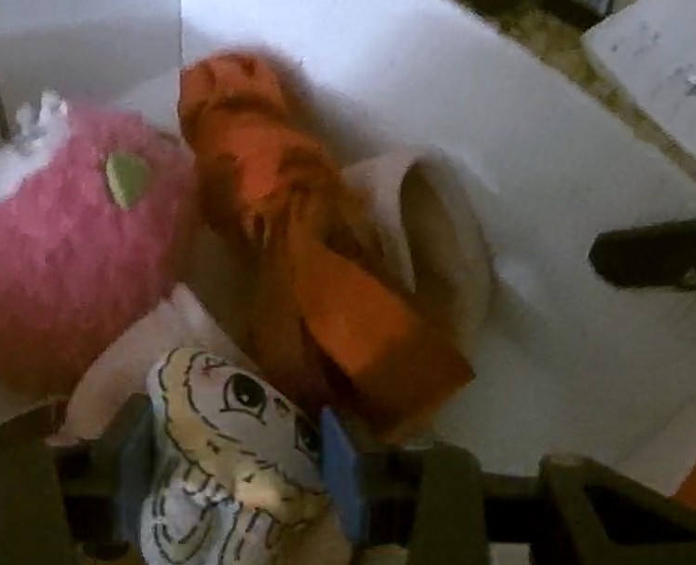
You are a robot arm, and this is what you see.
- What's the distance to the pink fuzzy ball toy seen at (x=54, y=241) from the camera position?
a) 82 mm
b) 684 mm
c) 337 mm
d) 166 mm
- d
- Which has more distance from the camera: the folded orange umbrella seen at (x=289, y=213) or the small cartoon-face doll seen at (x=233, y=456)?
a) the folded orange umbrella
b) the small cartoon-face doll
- a
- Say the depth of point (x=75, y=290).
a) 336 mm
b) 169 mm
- b
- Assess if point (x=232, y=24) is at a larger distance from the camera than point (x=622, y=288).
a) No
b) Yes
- b
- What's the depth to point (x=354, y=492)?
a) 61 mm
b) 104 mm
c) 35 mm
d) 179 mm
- b
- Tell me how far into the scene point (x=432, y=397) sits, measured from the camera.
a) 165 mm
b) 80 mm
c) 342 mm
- a
